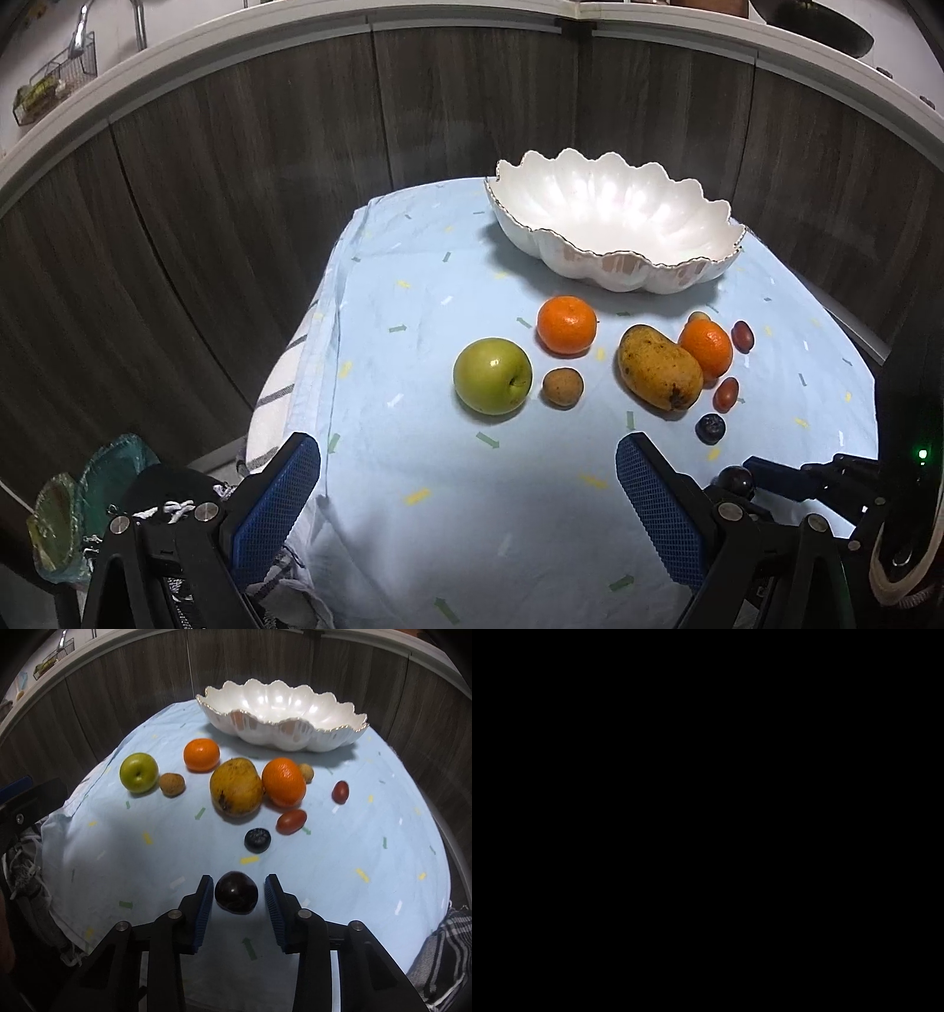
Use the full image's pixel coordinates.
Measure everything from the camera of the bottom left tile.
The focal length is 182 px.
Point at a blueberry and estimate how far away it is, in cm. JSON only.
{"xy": [257, 840], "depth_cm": 14.1}
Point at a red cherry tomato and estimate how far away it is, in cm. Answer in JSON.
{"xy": [291, 817], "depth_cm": 14.8}
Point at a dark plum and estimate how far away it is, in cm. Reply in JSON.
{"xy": [236, 896], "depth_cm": 10.3}
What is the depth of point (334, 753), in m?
0.234
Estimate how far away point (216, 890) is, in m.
0.111
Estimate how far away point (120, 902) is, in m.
0.118
